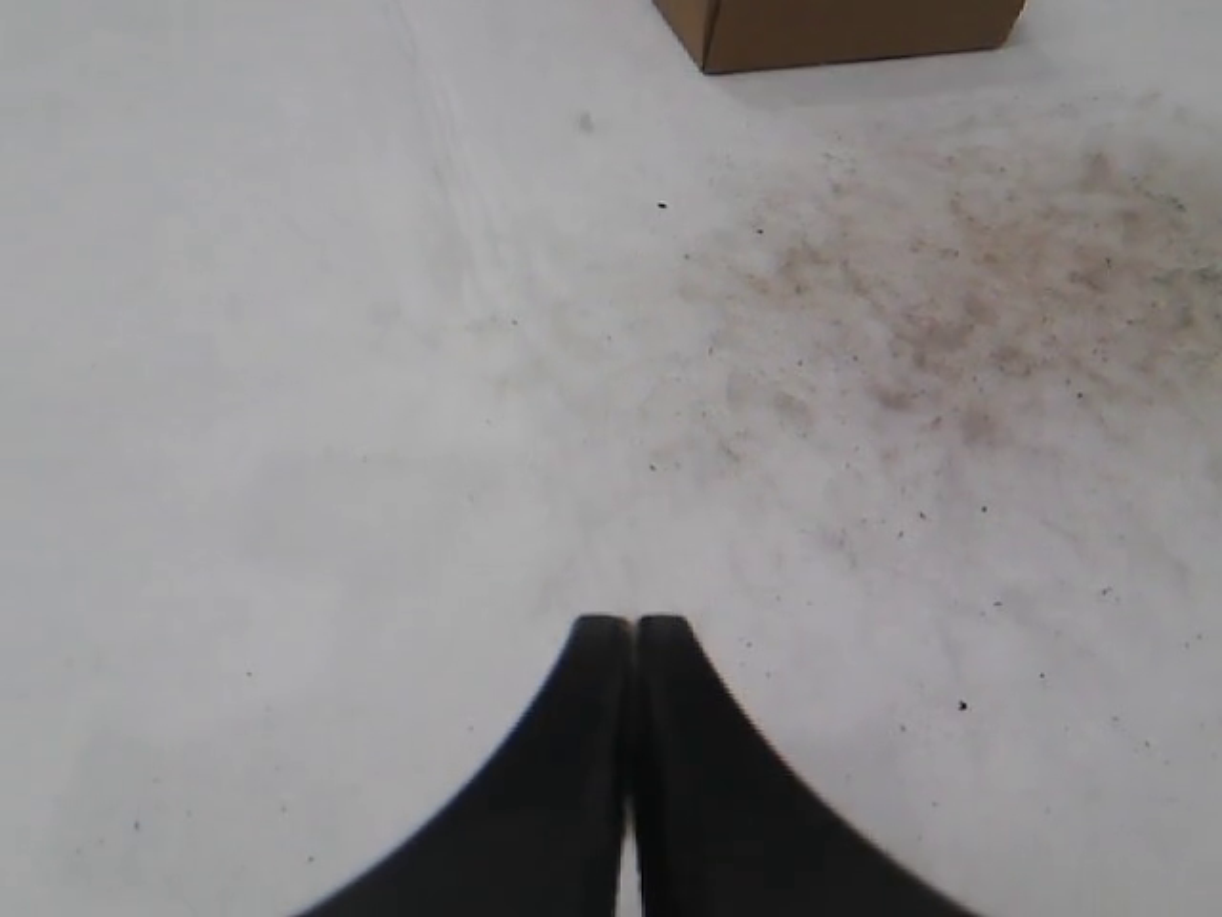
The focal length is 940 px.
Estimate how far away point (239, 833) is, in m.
0.186
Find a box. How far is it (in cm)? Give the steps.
Position in the image: (842, 29)
Endpoints: (678, 37), (1007, 37)
Span in the image = 1007 - 678 = 329 px
Actual span ≈ 15.3 cm
Distance from the camera = focal length * actual span / span in the image = 940 * 15.3 / 329 = 43.7 cm
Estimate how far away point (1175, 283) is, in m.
0.335
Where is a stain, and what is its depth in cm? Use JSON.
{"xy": [955, 308], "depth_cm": 31.4}
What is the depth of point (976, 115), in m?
0.396
